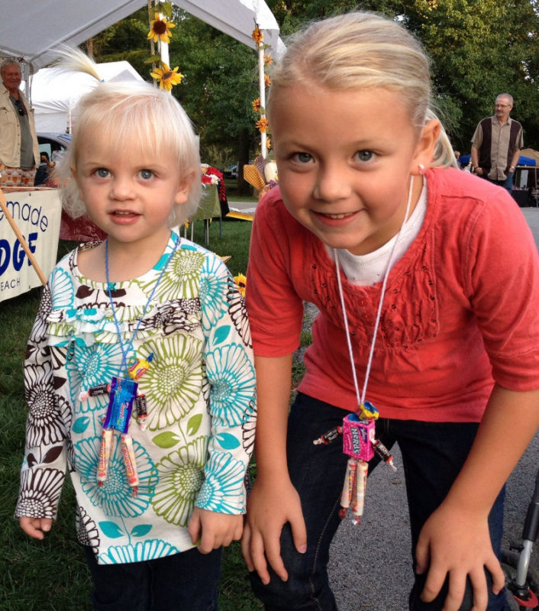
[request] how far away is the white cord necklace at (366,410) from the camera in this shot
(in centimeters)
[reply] 99.8
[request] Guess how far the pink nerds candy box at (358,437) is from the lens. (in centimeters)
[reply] 99.6
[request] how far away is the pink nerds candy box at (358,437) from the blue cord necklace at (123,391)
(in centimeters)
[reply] 24.8
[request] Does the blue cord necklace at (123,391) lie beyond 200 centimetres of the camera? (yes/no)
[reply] No
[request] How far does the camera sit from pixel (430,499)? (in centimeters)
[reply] 102.5
